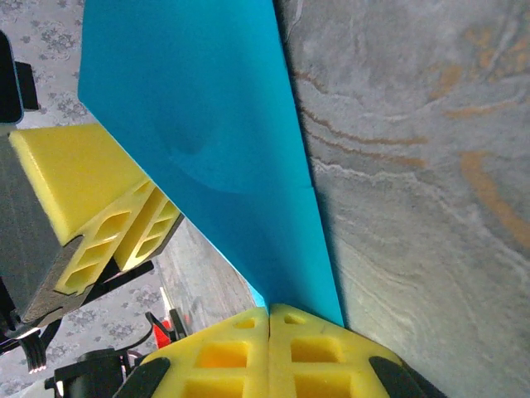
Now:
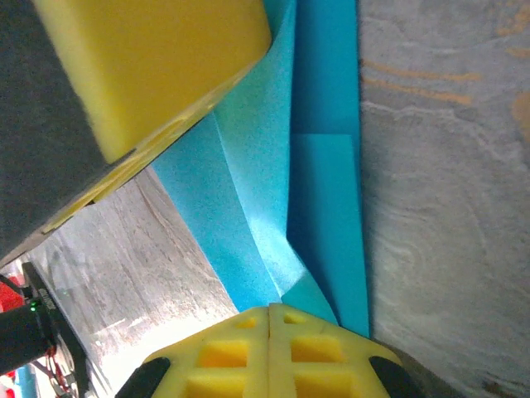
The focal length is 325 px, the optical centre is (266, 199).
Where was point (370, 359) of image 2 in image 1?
on the gripper
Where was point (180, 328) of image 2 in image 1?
hidden
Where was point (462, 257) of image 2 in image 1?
[456, 332]
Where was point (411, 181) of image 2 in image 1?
[396, 245]
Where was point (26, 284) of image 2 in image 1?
[172, 328]
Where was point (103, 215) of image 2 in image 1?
[207, 271]
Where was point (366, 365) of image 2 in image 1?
on the gripper
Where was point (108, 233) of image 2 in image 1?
[211, 287]
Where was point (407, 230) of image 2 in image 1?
[403, 297]
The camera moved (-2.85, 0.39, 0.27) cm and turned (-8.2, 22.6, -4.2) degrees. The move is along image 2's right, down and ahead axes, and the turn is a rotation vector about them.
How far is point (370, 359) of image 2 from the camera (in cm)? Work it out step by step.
Same point in image 1: it moves with the camera, so can't triangulate
Estimated depth ≈ 6.3 cm
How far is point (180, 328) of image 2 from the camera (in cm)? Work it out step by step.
Same point in image 1: hidden, so can't triangulate
Estimated depth ≈ 14.3 cm
